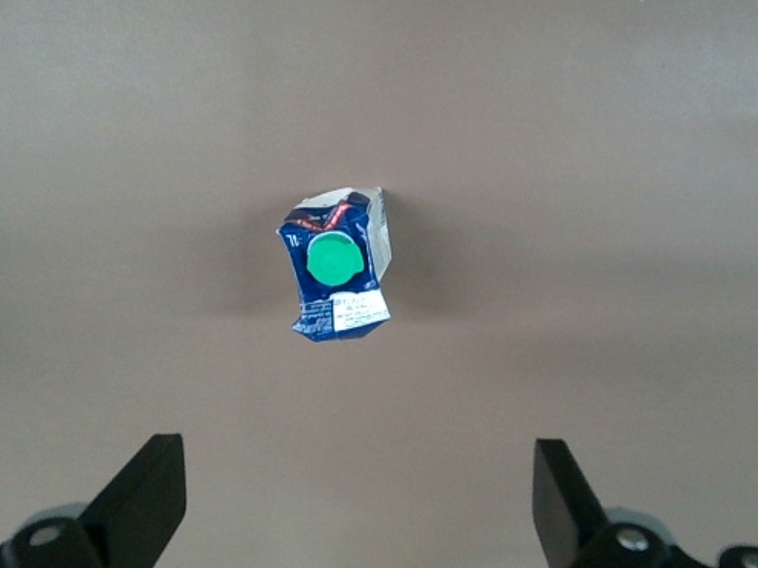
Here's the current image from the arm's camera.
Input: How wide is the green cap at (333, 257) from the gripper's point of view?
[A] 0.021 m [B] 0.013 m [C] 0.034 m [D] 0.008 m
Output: [C] 0.034 m
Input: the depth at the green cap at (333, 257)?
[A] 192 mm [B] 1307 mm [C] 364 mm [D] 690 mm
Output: [C] 364 mm
